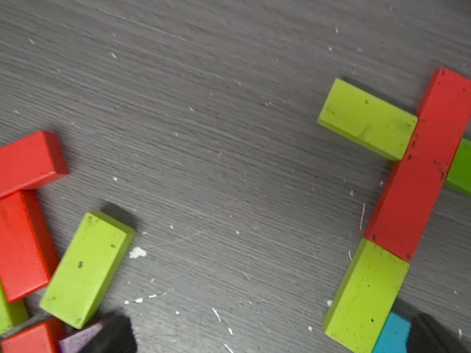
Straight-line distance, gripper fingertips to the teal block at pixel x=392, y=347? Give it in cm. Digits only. 14.2
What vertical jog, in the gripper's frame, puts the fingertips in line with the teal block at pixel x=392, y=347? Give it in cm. 10.6 down
